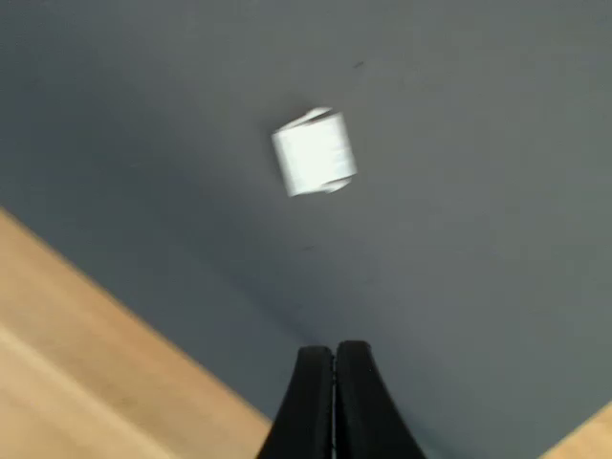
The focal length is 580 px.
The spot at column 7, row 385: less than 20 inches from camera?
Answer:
yes
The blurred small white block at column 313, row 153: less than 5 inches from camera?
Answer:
no
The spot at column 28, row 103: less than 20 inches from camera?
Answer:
yes
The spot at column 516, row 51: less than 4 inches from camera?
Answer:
no
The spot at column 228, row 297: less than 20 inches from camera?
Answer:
yes
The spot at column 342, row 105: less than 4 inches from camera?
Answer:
no
